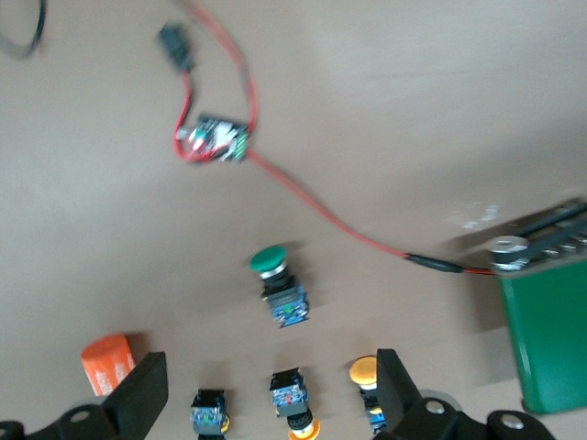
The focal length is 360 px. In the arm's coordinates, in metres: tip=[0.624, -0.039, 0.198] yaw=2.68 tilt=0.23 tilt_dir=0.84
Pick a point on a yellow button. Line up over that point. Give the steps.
Yellow button: pixel (364, 379)
Going straight down, the gripper lands at: (298, 224)
Offset right in the image ≈ 0.069 m
Offset up in the image ≈ -0.161 m
Image right, in the arm's axes = (cos(yaw), sin(yaw)) = (cos(2.68), sin(2.68)) = (-0.895, 0.445)
Image up, in the arm's axes = (-sin(yaw), cos(yaw)) = (-0.445, -0.895)
Move = offset right × image right + offset up × image up = 0.069 × (-0.895, 0.445) + (-0.161) × (-0.445, -0.895) = (0.010, 0.175) m
Target = tip + move = (0.624, -0.039) + (0.010, 0.175) = (0.634, 0.136) m
Distance to move = √(0.010² + 0.175²) = 0.175 m
Lined up already (within 0.02 m)? 0.175 ≥ 0.02, so no
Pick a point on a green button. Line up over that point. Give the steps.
Green button: pixel (278, 286)
Going straight down, the gripper lands at: (298, 224)
Offset right in the image ≈ -0.020 m
Offset up in the image ≈ -0.058 m
Image right, in the arm's axes = (cos(yaw), sin(yaw)) = (cos(2.68), sin(2.68)) = (-0.895, 0.445)
Image up, in the arm's axes = (-sin(yaw), cos(yaw)) = (-0.445, -0.895)
Move = offset right × image right + offset up × image up = -0.020 × (-0.895, 0.445) + (-0.058) × (-0.445, -0.895) = (0.044, 0.043) m
Target = tip + move = (0.624, -0.039) + (0.044, 0.043) = (0.668, 0.004) m
Distance to move = √(0.044² + 0.043²) = 0.062 m
Lined up already (within 0.02 m)? 0.062 ≥ 0.02, so no
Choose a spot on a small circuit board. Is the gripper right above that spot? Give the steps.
Small circuit board: pixel (214, 139)
Going straight down, the gripper lands at: (298, 224)
Offset right in the image ≈ -0.075 m
Offset up in the image ≈ 0.086 m
Image right, in the arm's axes = (cos(yaw), sin(yaw)) = (cos(2.68), sin(2.68)) = (-0.895, 0.445)
Image up, in the arm's axes = (-sin(yaw), cos(yaw)) = (-0.445, -0.895)
Move = offset right × image right + offset up × image up = -0.075 × (-0.895, 0.445) + 0.086 × (-0.445, -0.895) = (0.029, -0.110) m
Target = tip + move = (0.624, -0.039) + (0.029, -0.110) = (0.653, -0.149) m
Distance to move = √(0.029² + (-0.110)²) = 0.114 m
Lined up (within 0.02 m)? 0.114 ≥ 0.02, so no
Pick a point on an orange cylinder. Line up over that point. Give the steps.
Orange cylinder: pixel (109, 362)
Going straight down, the gripper lands at: (298, 224)
Offset right in the image ≈ -0.202 m
Offset up in the image ≈ -0.140 m
Image right, in the arm's axes = (cos(yaw), sin(yaw)) = (cos(2.68), sin(2.68)) = (-0.895, 0.445)
Image up, in the arm's axes = (-sin(yaw), cos(yaw)) = (-0.445, -0.895)
Move = offset right × image right + offset up × image up = -0.202 × (-0.895, 0.445) + (-0.140) × (-0.445, -0.895) = (0.243, 0.035) m
Target = tip + move = (0.624, -0.039) + (0.243, 0.035) = (0.867, -0.004) m
Distance to move = √(0.243² + 0.035²) = 0.246 m
Lined up already (within 0.02 m)? 0.246 ≥ 0.02, so no
